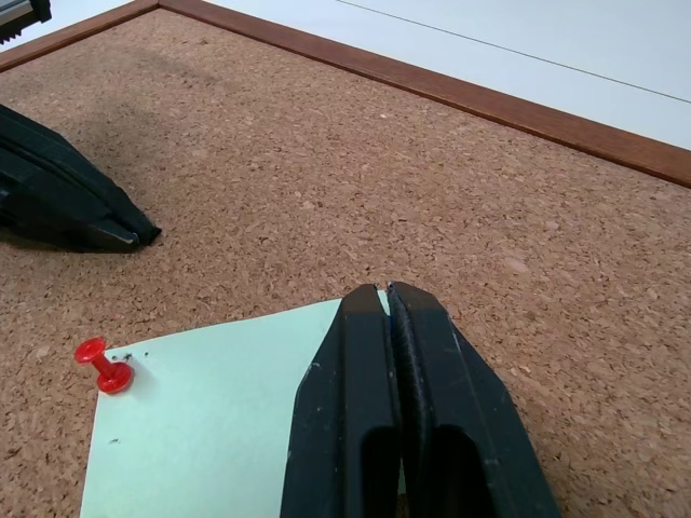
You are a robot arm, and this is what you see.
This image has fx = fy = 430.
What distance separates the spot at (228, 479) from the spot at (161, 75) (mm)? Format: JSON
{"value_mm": 188}
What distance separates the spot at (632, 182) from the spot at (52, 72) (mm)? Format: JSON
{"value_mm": 262}
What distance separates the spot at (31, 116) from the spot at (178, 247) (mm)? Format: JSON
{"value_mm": 119}
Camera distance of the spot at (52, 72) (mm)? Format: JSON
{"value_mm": 212}
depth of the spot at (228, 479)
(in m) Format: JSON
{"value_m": 0.088}
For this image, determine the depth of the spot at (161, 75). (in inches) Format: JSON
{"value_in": 8.0}
